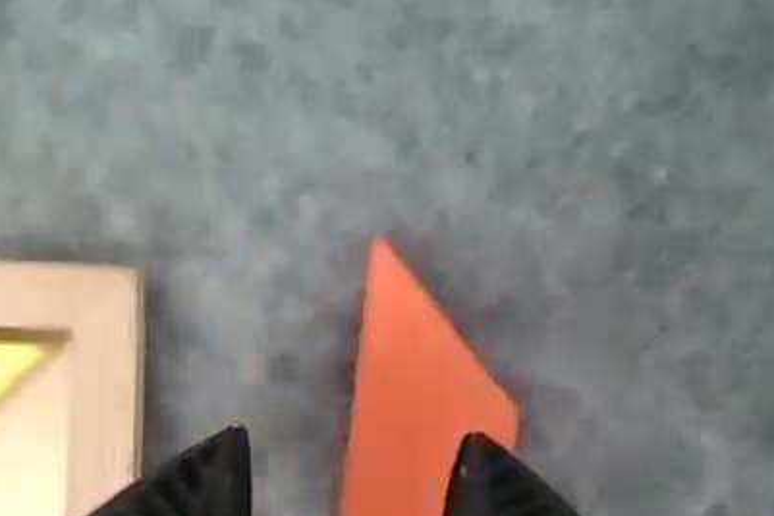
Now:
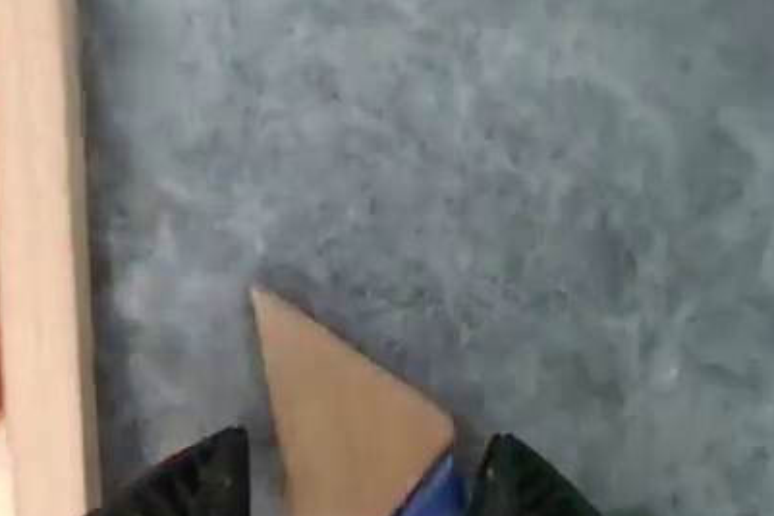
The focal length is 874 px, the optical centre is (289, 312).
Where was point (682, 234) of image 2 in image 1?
[636, 513]
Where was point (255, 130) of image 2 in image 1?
[286, 416]
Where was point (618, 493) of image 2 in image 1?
out of view
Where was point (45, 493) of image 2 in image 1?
out of view
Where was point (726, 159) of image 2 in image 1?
[670, 453]
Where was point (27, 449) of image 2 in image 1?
out of view
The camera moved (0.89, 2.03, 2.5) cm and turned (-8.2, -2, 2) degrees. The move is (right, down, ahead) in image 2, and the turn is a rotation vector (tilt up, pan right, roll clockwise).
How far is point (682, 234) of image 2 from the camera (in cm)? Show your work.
Same point in image 1: (636, 513)
Lens distortion: small
With the camera's turn undone = (636, 513) rotated by (8.2, 2, -2) degrees = (669, 374)
Parallax in y = 374 - 234 = 140 px
Pixels from centre = 374 - 312 = 62 px
Depth = (focal length * move down - pixels from centre * move ahead) / parallax = (874 * 2.03 - 62 * 2.5) / 140 = (1774.22 - 155) / 140 = 1619.22 / 140 = 11.6 cm
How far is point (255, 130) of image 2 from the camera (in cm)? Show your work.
Same point in image 1: (286, 416)
Lens distortion: small
With the camera's turn undone = (286, 416) rotated by (8.2, 2, -2) degrees = (318, 290)
Parallax in y = 290 - 130 = 160 px
Pixels from centre = 290 - 312 = -22 px
Depth = (focal length * move down - pixels from centre * move ahead) / parallax = (874 * 2.03 - (-22) * 2.5) / 160 = (1774.22 - (-55)) / 160 = 1829.22 / 160 = 11.4 cm
